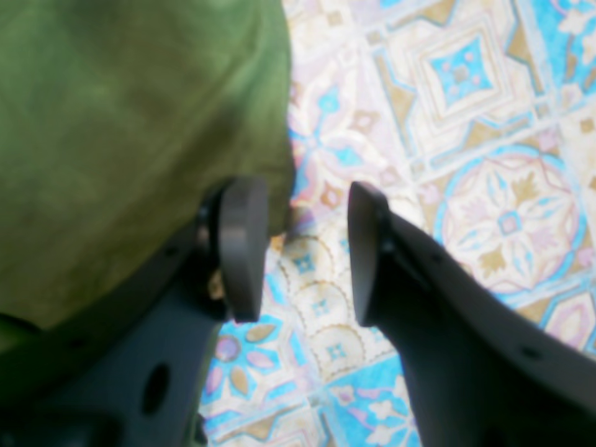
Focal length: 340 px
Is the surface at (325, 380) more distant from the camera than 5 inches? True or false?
True
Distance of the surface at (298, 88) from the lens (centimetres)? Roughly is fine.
Approximately 19 centimetres.
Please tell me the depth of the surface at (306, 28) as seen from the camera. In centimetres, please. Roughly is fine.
I'd estimate 18 centimetres.
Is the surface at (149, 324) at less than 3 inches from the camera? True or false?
True
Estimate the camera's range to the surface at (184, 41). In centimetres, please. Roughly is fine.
I'd say 18 centimetres.
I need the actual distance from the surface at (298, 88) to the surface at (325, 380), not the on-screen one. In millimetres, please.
Roughly 171 millimetres in a straight line.
